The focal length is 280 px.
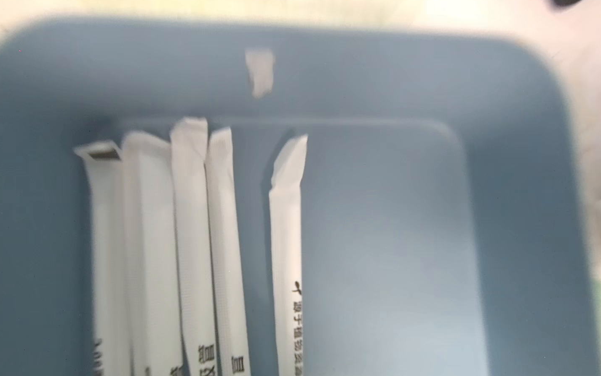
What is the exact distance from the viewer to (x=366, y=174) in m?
0.131

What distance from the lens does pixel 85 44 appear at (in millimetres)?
89

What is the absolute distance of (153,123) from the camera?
0.117m

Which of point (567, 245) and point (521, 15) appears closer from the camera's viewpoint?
point (567, 245)

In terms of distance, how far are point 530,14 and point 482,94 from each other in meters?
0.084

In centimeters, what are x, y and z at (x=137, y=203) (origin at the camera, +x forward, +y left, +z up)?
(10.5, 6.2, -0.6)

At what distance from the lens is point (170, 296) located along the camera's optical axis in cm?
10.0

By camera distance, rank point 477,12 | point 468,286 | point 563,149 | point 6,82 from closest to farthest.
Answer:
point 6,82 < point 563,149 < point 468,286 < point 477,12

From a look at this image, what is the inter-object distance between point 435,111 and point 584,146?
0.092 m

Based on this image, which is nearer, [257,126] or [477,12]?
[257,126]

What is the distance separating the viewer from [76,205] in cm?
10.1

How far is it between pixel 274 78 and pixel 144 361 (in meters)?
0.106

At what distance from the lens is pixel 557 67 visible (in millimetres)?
166

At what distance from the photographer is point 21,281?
0.079m

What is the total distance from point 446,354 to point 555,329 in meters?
0.040

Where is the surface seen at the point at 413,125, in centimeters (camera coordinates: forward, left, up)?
(14.2, -5.3, 2.6)

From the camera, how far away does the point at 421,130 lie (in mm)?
142

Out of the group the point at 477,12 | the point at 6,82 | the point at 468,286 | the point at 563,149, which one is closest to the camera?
the point at 6,82

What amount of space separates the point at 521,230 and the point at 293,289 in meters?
0.093

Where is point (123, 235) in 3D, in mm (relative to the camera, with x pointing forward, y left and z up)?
(103, 67, -17)

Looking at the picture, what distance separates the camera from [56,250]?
0.091 meters
